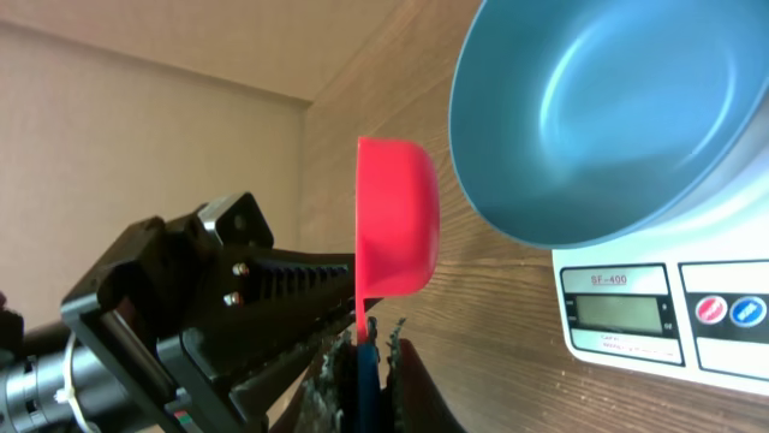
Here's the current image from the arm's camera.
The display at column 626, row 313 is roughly 0.020m across.
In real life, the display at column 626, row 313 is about 0.047m long.
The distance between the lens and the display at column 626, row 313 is 0.231m.
